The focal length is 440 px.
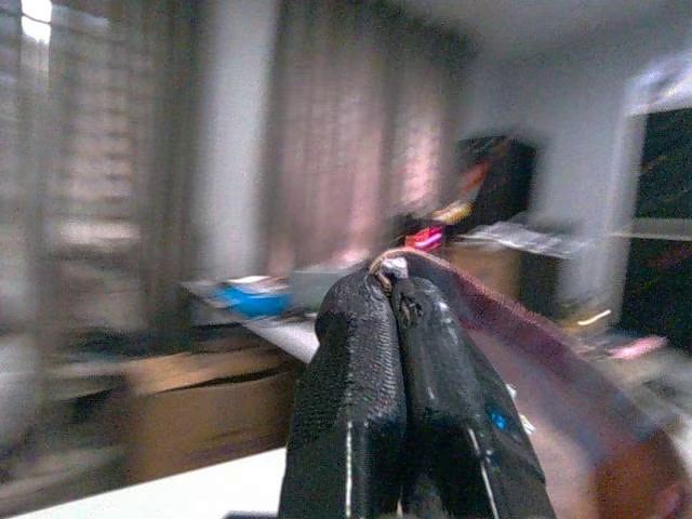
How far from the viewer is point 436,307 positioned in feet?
0.268

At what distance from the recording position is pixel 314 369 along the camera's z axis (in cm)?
6.8

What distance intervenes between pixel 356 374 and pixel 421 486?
18mm

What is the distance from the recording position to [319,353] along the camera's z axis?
71 mm

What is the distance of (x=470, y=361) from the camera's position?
68 millimetres

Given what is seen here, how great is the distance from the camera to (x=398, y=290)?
0.090 m

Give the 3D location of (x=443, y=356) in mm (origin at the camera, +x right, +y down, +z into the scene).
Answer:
(14, 14, 68)

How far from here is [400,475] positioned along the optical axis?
62 mm

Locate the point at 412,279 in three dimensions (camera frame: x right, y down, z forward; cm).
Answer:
(1.3, 0.3, 9.4)

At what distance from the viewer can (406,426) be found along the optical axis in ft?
0.205

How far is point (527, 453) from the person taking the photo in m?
0.062

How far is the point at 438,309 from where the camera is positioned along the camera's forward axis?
0.081 m

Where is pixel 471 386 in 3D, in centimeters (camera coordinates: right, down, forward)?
(1.7, 1.8, 6.3)
